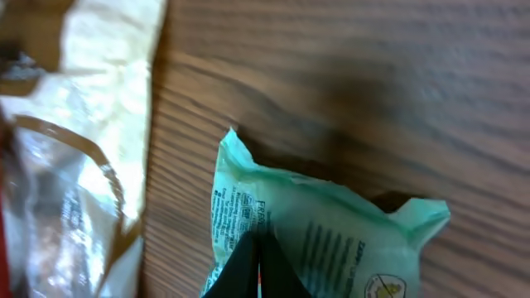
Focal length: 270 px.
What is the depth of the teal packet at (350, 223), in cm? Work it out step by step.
True size ~ 7.9 cm
Edge pixels: (211, 210), (436, 232)
Apparent size = sqrt((436 - 211)**2 + (232 - 210)**2) = 226 px
Distance = focal length * true size / apparent size = 270 * 7.9 / 226 = 9.4 cm
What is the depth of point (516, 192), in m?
0.085
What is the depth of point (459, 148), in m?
0.089
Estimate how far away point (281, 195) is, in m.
0.095
